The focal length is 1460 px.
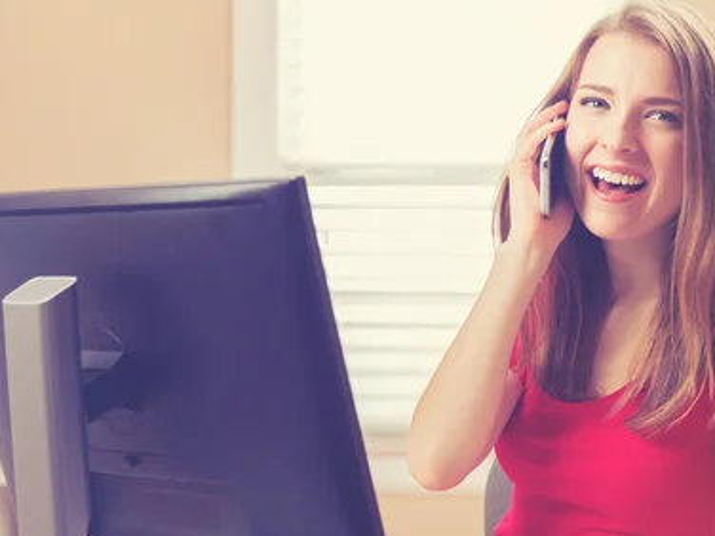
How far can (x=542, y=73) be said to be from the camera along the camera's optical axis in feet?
12.4

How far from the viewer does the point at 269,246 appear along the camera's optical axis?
1.07 m

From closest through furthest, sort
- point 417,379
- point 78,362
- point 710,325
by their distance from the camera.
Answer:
point 78,362 < point 710,325 < point 417,379

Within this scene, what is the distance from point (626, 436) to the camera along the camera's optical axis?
1.63 m

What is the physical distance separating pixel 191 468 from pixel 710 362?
70 cm

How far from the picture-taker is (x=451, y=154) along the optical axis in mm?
3763

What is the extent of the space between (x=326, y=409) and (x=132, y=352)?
0.19 metres

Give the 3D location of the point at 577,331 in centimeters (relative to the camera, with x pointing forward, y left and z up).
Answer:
(177, -27, -8)

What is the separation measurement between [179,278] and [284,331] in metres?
0.11

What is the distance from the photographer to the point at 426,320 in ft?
12.3

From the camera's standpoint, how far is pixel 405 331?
3745 mm

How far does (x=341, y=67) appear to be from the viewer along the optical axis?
12.4 feet

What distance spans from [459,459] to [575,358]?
0.18 meters

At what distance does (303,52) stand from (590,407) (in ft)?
7.44

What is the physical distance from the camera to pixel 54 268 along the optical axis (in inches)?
46.9

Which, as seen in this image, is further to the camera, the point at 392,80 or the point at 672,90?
the point at 392,80

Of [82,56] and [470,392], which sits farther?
[82,56]

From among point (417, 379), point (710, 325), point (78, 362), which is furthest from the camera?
point (417, 379)

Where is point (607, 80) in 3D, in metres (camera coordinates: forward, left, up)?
(1.72, -0.29, 0.22)

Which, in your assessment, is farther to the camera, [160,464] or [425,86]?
[425,86]

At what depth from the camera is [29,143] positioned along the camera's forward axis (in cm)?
383

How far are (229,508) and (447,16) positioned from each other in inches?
109

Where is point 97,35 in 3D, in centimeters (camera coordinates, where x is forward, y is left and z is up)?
(385, 68, 61)
